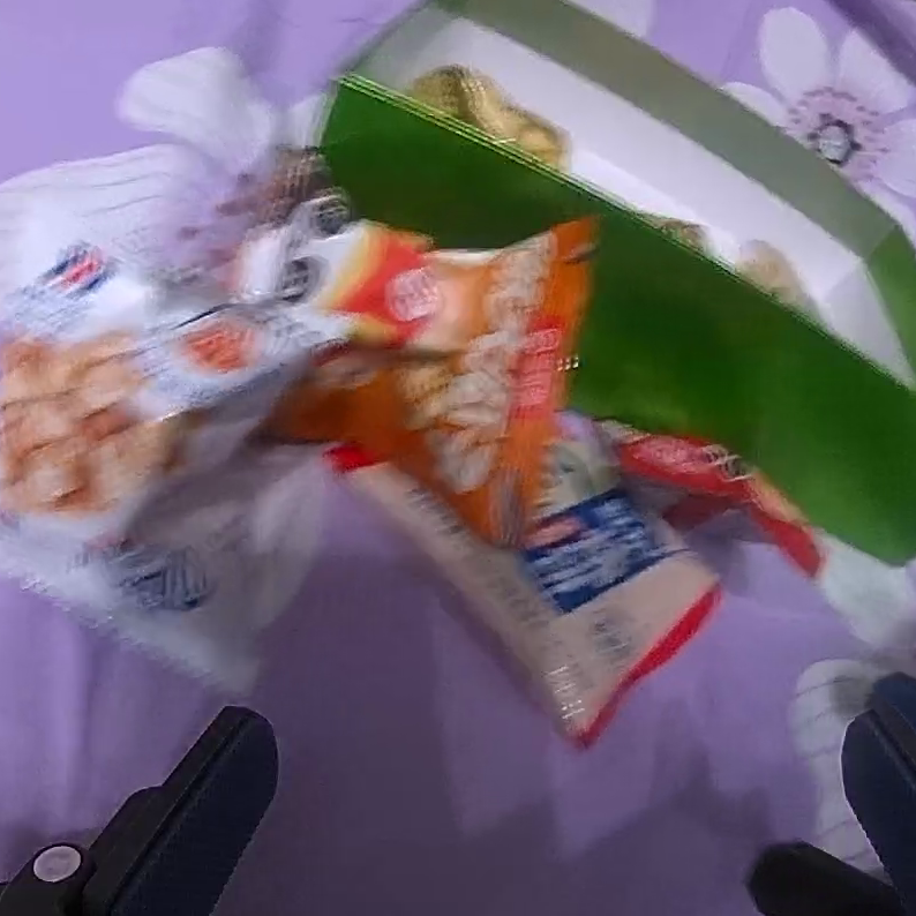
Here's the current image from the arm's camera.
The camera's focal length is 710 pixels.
Give me the direct distance from the blue label @ (584, 550) to the green box @ (687, 347). 0.069 meters.
How much is the width of the blue label @ (584, 550)? 0.024 meters.
What depth does the camera see the blue label @ (584, 550) at? 0.182 meters.
